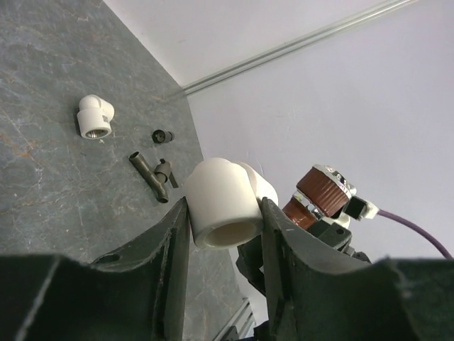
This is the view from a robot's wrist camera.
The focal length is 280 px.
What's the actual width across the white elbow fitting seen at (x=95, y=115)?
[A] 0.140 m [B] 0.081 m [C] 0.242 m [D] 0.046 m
[D]

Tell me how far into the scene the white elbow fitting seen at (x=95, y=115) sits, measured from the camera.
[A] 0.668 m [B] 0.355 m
[B]

